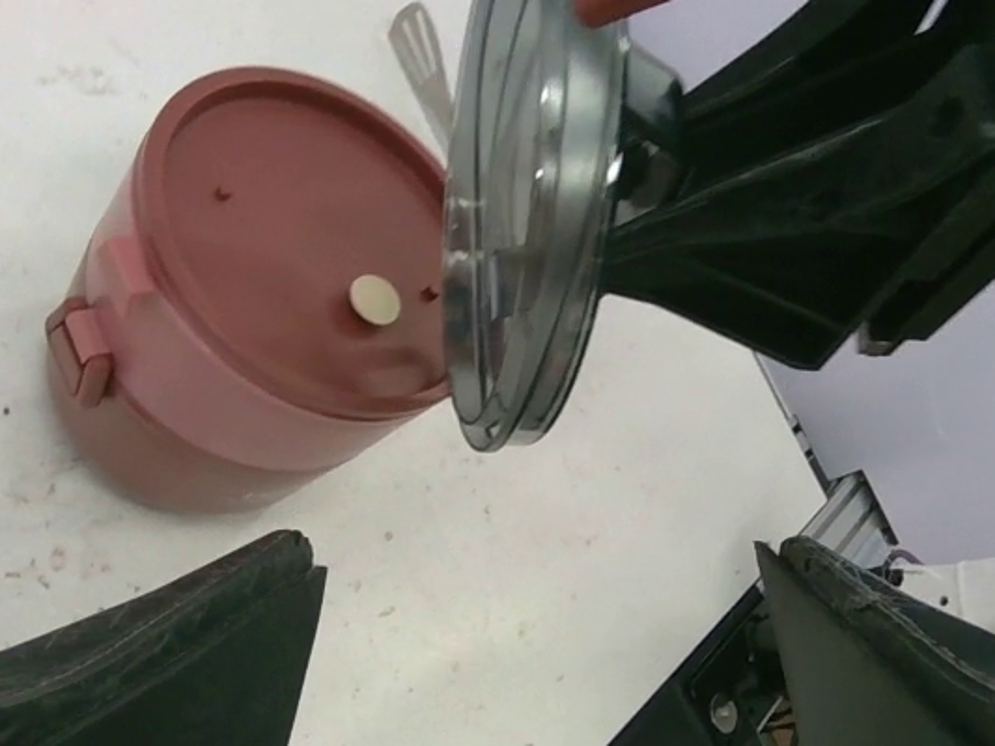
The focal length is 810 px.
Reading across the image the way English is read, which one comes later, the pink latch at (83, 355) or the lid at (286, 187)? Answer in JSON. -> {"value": "the lid"}
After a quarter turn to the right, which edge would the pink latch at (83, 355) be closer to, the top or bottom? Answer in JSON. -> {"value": "top"}
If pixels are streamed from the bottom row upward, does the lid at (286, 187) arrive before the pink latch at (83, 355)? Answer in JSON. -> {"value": "no"}
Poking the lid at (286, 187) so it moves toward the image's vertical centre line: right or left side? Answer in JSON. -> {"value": "left"}
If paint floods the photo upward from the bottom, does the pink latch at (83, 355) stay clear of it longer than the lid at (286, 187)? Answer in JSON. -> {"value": "no"}
